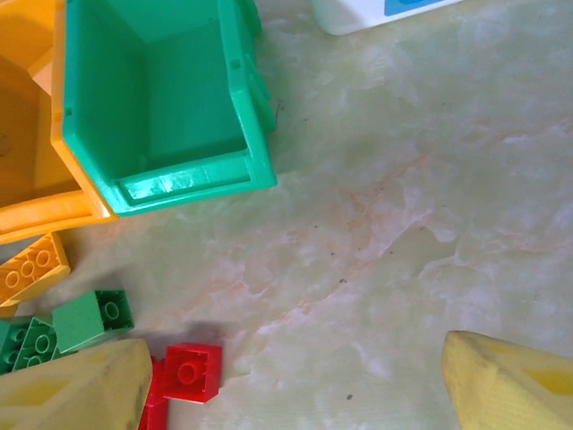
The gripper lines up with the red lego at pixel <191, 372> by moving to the left.
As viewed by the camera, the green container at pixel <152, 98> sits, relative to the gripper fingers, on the left.
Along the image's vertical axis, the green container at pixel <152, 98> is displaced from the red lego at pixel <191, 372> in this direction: up.
